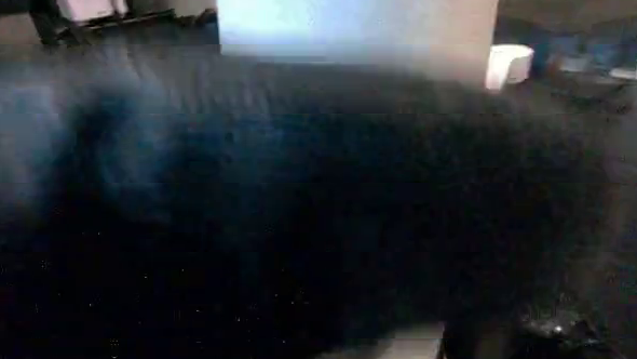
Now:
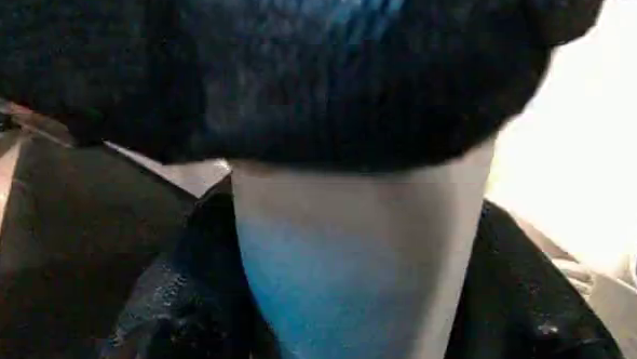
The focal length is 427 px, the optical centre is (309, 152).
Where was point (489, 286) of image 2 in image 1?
on the gripper
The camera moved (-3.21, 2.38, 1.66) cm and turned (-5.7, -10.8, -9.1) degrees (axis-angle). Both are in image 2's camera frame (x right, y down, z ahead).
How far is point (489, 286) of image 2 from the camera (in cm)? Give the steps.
Same point in image 1: it moves with the camera, so can't triangulate
Depth ≈ 7.0 cm
